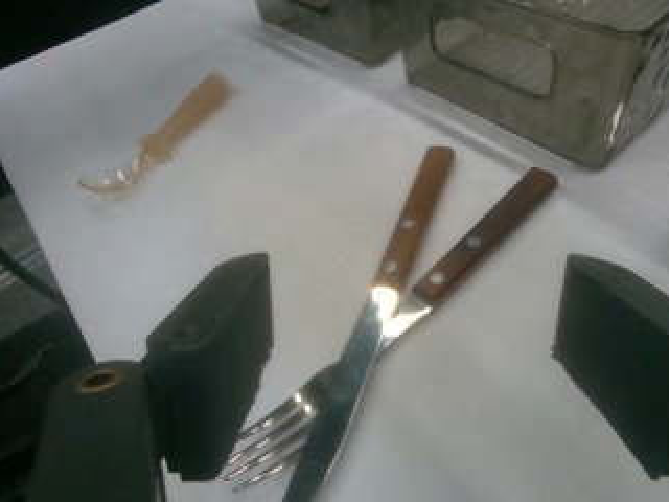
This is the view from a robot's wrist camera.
[request] Estimate depth: the surface at x=360, y=155. (Unit: centimeters)
[reply] About 27.8 centimetres
[request] How far does the camera sit from the surface at x=548, y=84, in centimeters?
[reply] About 22.1 centimetres
[request] Estimate how far from the lens the fork seen at x=277, y=425 is. (Unit: centimeters)
[reply] About 18.5 centimetres
[request] Calculate the distance from the surface at x=527, y=245 to the fork seen at x=277, y=425. (Unit: centimeters)
[reply] About 14.0 centimetres
